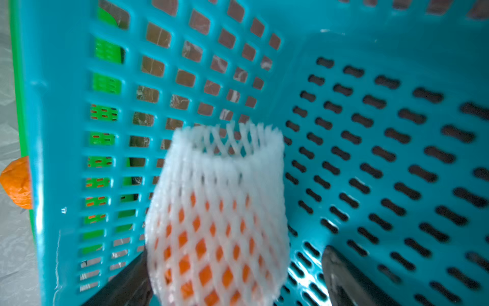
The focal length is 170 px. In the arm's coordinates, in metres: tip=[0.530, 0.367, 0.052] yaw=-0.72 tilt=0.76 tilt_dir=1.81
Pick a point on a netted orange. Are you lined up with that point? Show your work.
Netted orange: at (206, 238)
Where the gripper would land, going straight down: (240, 252)
Gap right in the picture ≈ 0.006 m (as if seen from straight overhead; perspective puts the point's pixel left of the landing spot)
Gap up in the picture ≈ 0.020 m
Picture right, in the arm's axes = (cos(yaw), sin(yaw)) = (cos(-0.72), sin(-0.72)) = (0.752, -0.659)
Picture up, in the arm's axes = (-sin(yaw), cos(yaw)) = (0.659, 0.752)
Move = gap right * picture right + gap up * picture up = 0.006 * (0.752, -0.659) + 0.020 * (0.659, 0.752) = (0.018, 0.011) m
Goal = tip + move = (0.530, 0.367) + (0.018, 0.011) = (0.548, 0.378) m
Distance to move = sqrt(0.018^2 + 0.011^2) = 0.021 m
Lined up (within 0.02 m)? 0.021 >= 0.02, so no
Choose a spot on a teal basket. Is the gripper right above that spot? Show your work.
Teal basket: at (383, 119)
Where the gripper would land, going straight down: (240, 252)
Gap right in the picture ≈ 0.059 m
Gap up in the picture ≈ 0.066 m
Picture right, in the arm's axes = (cos(yaw), sin(yaw)) = (cos(-0.72), sin(-0.72)) = (0.752, -0.659)
Picture up, in the arm's axes = (-sin(yaw), cos(yaw)) = (0.659, 0.752)
Move = gap right * picture right + gap up * picture up = 0.059 * (0.752, -0.659) + 0.066 * (0.659, 0.752) = (0.088, 0.011) m
Goal = tip + move = (0.530, 0.367) + (0.088, 0.011) = (0.618, 0.378) m
Distance to move = sqrt(0.088^2 + 0.011^2) = 0.089 m
Lined up (within 0.02 m)? 0.089 >= 0.02, so no
